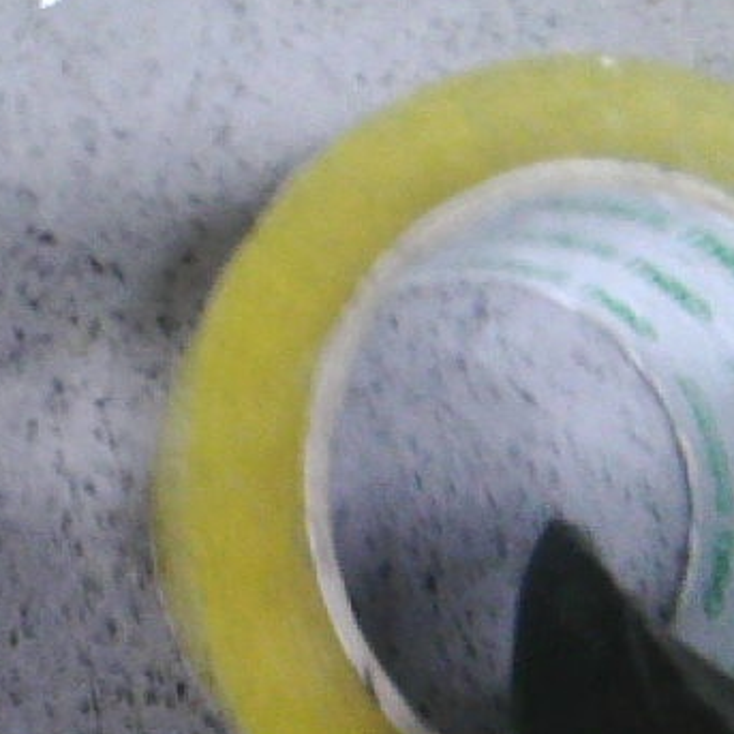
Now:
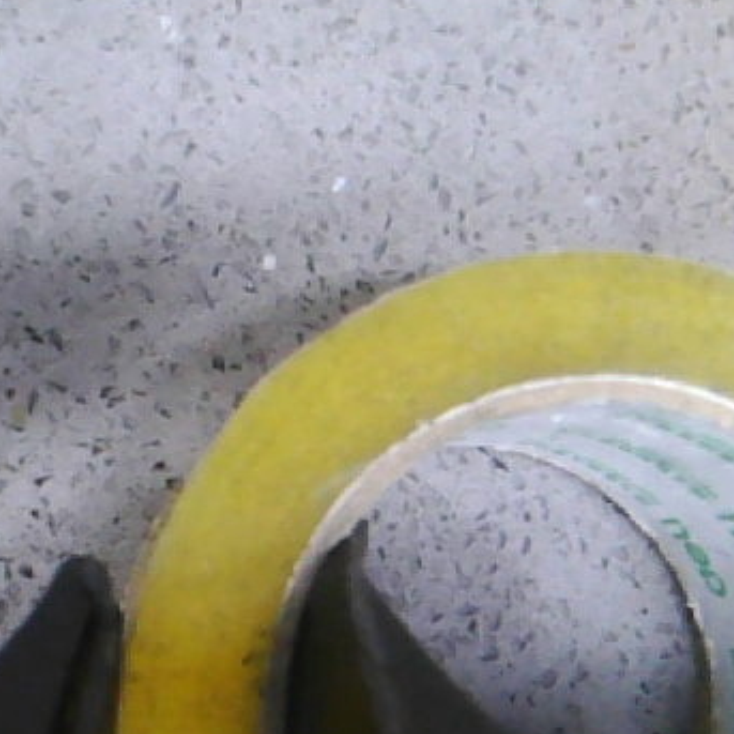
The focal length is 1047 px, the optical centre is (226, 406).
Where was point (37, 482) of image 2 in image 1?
[98, 403]
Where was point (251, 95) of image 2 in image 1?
[297, 41]
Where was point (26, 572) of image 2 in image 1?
[89, 488]
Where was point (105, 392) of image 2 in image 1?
[161, 320]
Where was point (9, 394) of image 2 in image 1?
[73, 321]
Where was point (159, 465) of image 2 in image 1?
hidden
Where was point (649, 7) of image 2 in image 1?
out of view
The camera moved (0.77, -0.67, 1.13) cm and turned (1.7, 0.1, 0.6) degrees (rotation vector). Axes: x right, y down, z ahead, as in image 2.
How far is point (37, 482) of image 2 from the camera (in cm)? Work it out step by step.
In image 1: (98, 403)
Lens distortion: small
Without the rotation = (98, 403) rotated by (-1.7, -0.1, -0.6) degrees = (96, 435)
Shift in x = 96 − 37 = 59 px
Pixels from centre = 96 − 226 = -130 px
Depth = (focal length × move right − pixels from centre × move ahead) ÷ shift = (1047 × 0.77 − (-130) × 1.13) ÷ 59 = (806.19 − (-146.9)) ÷ 59 = 953.09 ÷ 59 = 16.2 cm
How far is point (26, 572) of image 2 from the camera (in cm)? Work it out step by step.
In image 1: (89, 488)
Lens distortion: small
Without the rotation = (89, 488) rotated by (-1.7, -0.1, -0.6) degrees = (88, 521)
Shift in x = 88 − 26 = 62 px
Pixels from centre = 88 − 226 = -138 px
Depth = (focal length × move right − pixels from centre × move ahead) ÷ shift = (1047 × 0.77 − (-138) × 1.13) ÷ 62 = (806.19 − (-155.94)) ÷ 62 = 962.13 ÷ 62 = 15.5 cm
